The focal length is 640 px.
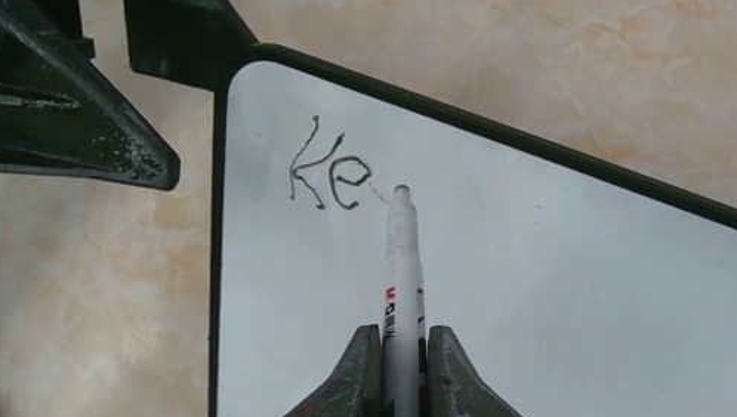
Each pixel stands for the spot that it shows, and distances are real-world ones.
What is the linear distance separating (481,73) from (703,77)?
0.160m

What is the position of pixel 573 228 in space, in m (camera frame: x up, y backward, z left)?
(-0.007, -0.217, -0.072)

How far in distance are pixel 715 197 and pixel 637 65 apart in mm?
111

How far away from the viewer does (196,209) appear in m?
0.482

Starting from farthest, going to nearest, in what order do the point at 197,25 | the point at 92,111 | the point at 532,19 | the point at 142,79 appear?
the point at 142,79 → the point at 532,19 → the point at 197,25 → the point at 92,111

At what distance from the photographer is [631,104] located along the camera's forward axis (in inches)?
17.74

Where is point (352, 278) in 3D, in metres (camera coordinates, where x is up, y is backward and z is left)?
(-0.030, -0.271, 0.006)

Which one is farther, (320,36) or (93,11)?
(93,11)

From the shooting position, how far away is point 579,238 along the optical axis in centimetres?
21.8

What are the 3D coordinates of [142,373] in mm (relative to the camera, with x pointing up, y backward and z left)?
(-117, -459, 158)

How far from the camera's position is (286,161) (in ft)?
0.839

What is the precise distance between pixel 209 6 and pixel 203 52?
20mm

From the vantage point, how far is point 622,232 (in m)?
0.210

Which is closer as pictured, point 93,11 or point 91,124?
point 91,124

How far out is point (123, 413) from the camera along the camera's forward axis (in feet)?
1.492

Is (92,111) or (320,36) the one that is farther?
(320,36)

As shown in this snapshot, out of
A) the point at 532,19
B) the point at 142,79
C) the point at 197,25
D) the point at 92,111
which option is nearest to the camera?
the point at 92,111

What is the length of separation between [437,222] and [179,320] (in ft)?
0.934

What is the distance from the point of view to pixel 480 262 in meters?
0.240

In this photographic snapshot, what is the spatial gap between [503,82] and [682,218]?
287 mm

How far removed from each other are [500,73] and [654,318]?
287 millimetres

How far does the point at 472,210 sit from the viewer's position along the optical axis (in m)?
0.231

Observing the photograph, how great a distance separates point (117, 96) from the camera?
0.207 meters
